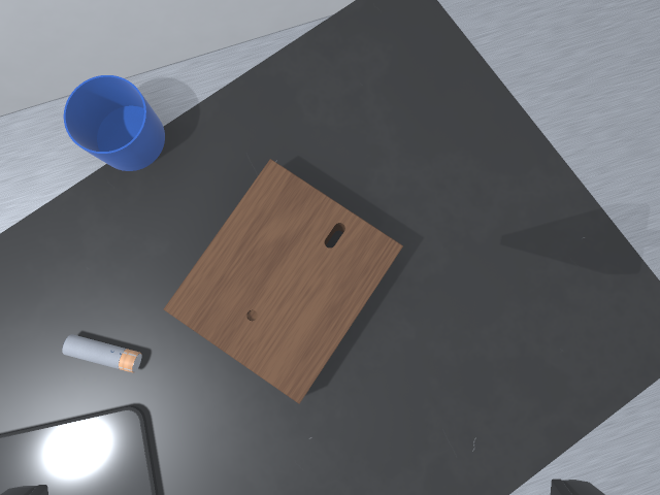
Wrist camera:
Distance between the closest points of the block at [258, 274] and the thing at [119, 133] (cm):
7.6 cm
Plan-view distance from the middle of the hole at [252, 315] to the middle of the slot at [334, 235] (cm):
7.6 cm
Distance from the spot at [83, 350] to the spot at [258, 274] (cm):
13.0 cm
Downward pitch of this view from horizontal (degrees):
82°
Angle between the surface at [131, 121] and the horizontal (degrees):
0°
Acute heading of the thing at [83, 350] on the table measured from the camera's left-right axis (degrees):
14°
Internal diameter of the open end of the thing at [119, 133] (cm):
5.1 cm
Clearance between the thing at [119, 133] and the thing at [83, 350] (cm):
12.1 cm
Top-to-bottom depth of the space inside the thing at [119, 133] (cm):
4.4 cm
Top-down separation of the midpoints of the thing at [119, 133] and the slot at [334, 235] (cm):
17.0 cm
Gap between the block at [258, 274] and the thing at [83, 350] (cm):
3.6 cm
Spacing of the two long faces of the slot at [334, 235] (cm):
0.8 cm
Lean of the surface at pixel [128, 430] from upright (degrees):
90°
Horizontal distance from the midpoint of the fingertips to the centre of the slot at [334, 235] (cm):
9.1 cm
